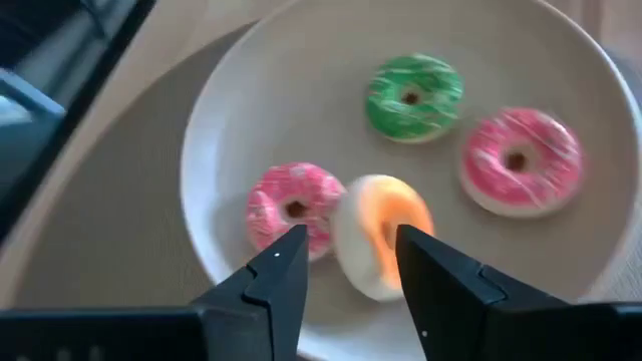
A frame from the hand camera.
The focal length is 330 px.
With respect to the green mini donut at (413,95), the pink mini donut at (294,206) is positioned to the left in the frame.
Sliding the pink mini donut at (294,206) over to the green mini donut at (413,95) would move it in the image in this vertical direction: up.
